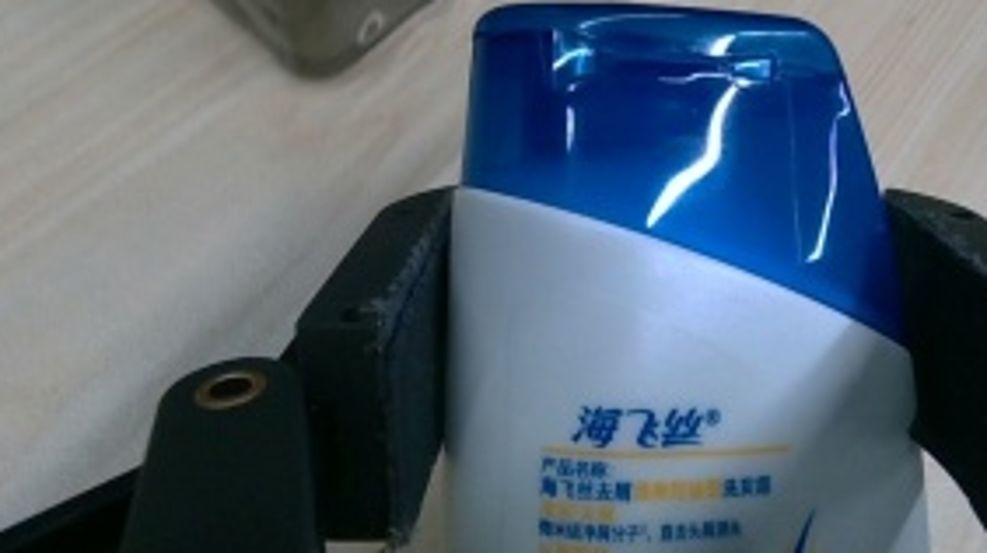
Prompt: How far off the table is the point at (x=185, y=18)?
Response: Measured up from the table, the point at (x=185, y=18) is at 0.0 centimetres.

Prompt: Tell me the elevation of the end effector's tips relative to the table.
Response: The tool tip's height over the table is 5.3 centimetres.

